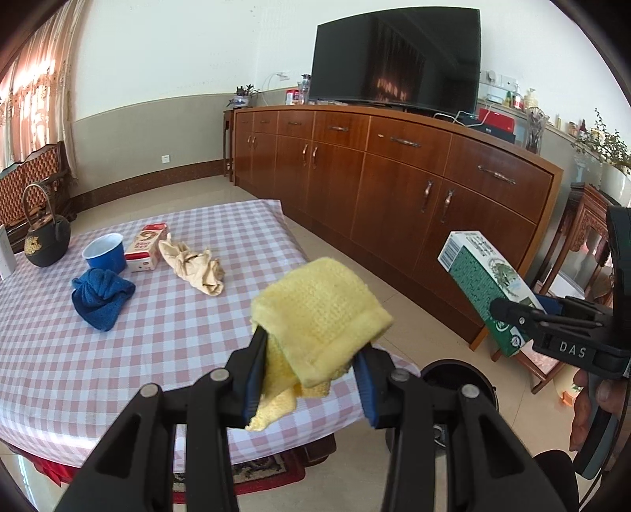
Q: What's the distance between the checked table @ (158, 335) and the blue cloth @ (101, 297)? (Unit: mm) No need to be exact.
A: 120
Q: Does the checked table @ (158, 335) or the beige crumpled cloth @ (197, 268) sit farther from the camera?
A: beige crumpled cloth
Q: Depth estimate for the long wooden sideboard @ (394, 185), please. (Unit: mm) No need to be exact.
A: 907
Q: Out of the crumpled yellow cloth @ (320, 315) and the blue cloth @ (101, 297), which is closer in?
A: crumpled yellow cloth
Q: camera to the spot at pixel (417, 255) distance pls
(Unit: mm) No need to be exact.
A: 927
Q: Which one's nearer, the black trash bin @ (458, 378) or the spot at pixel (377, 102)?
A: black trash bin @ (458, 378)
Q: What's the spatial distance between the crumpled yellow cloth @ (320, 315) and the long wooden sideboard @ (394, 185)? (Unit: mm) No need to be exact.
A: 955
